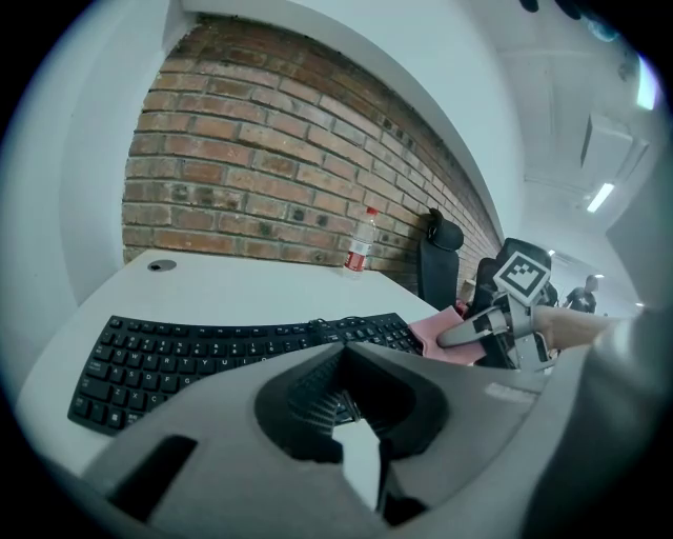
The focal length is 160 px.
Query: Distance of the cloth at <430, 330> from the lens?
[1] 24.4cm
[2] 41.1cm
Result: 1
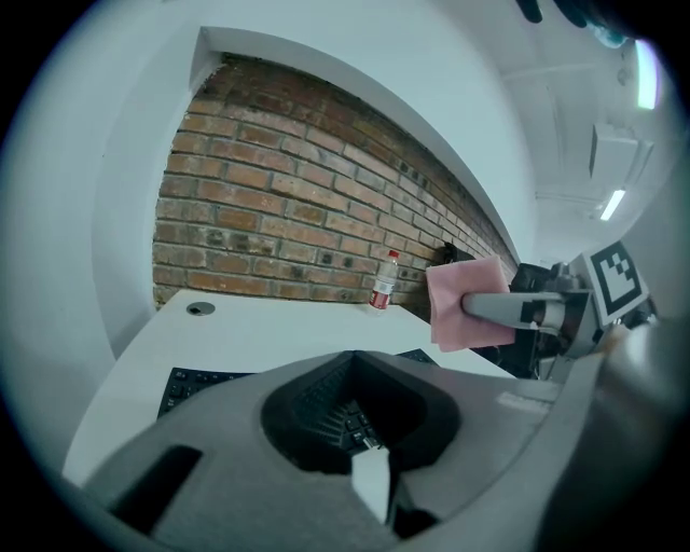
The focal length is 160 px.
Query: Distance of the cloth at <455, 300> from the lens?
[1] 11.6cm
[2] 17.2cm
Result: 2
